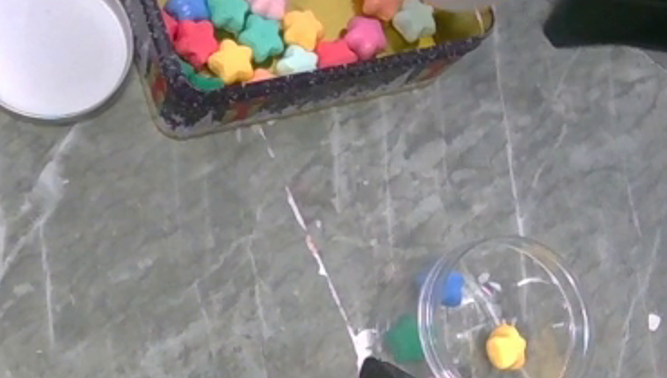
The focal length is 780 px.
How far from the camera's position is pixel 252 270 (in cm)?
39.2

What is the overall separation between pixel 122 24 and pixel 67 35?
0.029 meters

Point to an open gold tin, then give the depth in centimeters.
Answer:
(176,109), 37.2 centimeters

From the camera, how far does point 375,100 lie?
450mm

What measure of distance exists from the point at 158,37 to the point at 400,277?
0.175 metres

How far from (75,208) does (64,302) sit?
0.047 metres

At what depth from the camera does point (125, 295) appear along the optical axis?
14.26 inches

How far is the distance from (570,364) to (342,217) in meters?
0.148

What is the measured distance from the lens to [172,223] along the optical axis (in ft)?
1.255

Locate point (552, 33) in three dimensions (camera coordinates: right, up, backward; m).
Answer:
(0.078, 0.056, -0.321)

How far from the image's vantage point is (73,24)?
391 millimetres

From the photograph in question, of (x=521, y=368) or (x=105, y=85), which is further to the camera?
(x=521, y=368)

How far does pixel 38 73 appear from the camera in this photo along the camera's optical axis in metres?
0.376

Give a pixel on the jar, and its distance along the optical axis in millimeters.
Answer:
[501, 324], 421 millimeters

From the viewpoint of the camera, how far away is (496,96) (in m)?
0.481

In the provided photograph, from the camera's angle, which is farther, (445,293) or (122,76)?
(445,293)

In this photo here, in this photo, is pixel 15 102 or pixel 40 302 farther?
pixel 15 102

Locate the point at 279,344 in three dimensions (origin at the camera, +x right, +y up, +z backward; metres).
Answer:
(-0.027, -0.077, -0.385)

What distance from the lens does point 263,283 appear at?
0.392m
